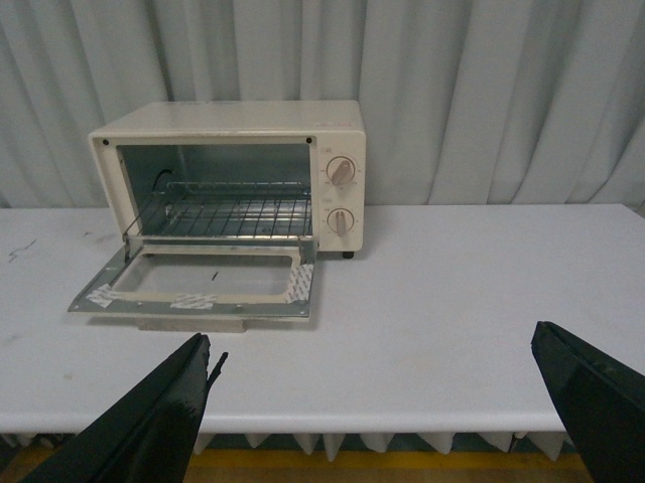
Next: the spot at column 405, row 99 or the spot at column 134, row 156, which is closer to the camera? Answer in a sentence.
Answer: Of the spot at column 405, row 99 and the spot at column 134, row 156, the lower depth value goes to the spot at column 134, row 156.
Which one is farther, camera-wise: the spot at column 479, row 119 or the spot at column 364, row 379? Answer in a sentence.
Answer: From the camera's viewpoint, the farther of the spot at column 479, row 119 and the spot at column 364, row 379 is the spot at column 479, row 119.
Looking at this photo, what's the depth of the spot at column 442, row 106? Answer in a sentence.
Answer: In camera coordinates, the spot at column 442, row 106 has a depth of 673 mm.
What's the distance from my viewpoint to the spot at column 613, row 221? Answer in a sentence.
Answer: The camera depth at the spot at column 613, row 221 is 756 mm.
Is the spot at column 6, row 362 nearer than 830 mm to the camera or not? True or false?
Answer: True.
